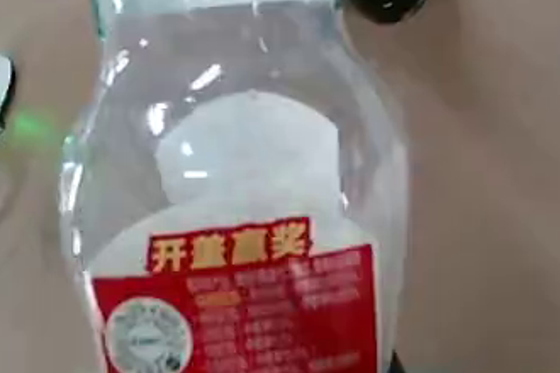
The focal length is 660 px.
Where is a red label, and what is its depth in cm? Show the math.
Pixel: (238, 356)
Endpoints: (107, 358), (376, 318)
Span in pixels = sqrt((376 - 107)**2 + (358 - 318)**2) = 272 px
Actual span ~ 3.8 cm
Distance = focal length * actual span / span in pixels = 660 * 3.8 / 272 = 9.2 cm
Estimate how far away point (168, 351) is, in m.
0.091
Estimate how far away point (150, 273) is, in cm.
9.0
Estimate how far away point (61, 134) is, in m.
0.954
